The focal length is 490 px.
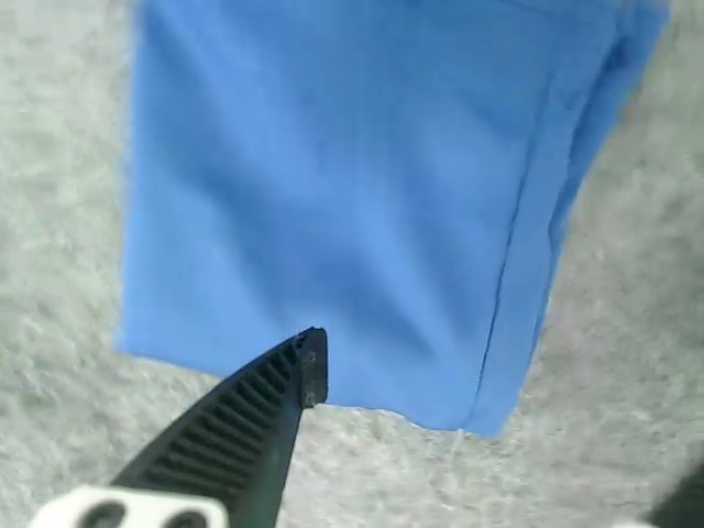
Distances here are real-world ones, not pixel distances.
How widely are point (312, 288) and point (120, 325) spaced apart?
0.084 meters

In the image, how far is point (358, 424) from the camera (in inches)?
8.79

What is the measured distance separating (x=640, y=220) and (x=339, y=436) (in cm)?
15.3

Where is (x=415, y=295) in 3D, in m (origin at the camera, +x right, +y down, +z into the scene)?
(0.021, 0.012, 0.198)

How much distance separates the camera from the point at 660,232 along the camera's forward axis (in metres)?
0.184

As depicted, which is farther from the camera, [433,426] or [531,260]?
[433,426]

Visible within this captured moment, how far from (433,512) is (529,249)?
0.455 feet

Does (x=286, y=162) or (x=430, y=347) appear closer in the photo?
(x=286, y=162)

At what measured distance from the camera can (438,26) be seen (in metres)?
0.163

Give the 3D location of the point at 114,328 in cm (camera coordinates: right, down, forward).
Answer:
(-10.5, 2.7, 21.1)

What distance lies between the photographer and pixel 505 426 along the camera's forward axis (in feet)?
0.721

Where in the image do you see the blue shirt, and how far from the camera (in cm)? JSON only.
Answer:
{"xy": [352, 187], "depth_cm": 18.4}

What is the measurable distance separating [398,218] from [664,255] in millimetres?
101

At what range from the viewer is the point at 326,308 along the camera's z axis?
7.97 inches

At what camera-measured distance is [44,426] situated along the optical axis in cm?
23.3

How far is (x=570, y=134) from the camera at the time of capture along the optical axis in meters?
0.173

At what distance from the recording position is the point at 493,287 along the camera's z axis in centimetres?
19.5
